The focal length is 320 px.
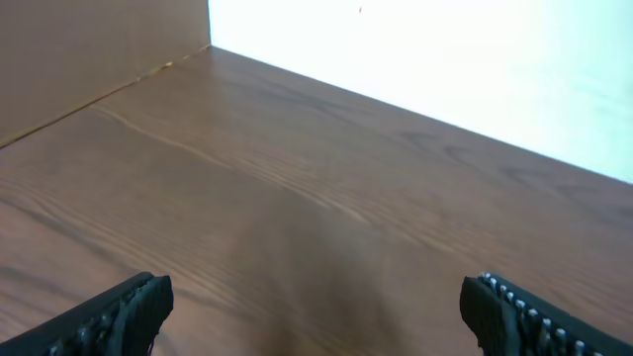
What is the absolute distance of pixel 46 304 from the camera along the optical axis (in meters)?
0.313

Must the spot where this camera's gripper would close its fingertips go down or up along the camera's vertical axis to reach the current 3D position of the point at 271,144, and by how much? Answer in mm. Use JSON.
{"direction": "up", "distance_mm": 90}

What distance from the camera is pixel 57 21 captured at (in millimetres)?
461

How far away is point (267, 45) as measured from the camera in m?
0.733

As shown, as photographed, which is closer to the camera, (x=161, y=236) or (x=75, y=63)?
(x=161, y=236)

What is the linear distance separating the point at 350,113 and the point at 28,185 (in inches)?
20.49

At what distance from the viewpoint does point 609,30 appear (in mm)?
500

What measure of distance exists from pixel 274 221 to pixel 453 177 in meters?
0.319

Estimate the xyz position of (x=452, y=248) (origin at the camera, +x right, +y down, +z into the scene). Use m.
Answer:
(0.182, 0.096, 0.437)

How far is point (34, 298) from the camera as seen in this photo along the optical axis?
0.315m

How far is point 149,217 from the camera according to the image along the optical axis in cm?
40.4

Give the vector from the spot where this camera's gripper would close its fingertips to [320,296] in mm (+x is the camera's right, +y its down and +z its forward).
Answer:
(3, 99, 266)

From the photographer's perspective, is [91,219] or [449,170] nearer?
[91,219]

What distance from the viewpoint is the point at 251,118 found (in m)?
0.591

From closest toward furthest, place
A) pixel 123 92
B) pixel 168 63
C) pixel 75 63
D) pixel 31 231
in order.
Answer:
pixel 31 231 < pixel 75 63 < pixel 123 92 < pixel 168 63

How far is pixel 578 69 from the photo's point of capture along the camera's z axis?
1.780 feet

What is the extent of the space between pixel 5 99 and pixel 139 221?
26.9 cm

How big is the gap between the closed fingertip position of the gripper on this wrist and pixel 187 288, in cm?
29.9

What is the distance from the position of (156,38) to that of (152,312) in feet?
2.253

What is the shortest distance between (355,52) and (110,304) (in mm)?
674

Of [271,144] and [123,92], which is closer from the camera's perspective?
[271,144]

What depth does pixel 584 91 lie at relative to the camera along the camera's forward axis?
557 millimetres

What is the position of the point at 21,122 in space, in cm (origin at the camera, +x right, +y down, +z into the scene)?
(-43.7, -8.3, 46.7)

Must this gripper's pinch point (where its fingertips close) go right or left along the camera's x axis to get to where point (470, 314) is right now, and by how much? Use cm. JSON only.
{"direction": "right", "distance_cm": 4.6}

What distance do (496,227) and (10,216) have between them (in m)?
0.638

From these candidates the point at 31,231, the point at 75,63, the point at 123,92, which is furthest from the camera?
the point at 123,92

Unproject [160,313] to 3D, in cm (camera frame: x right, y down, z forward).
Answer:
(-4.6, 3.9, 9.2)
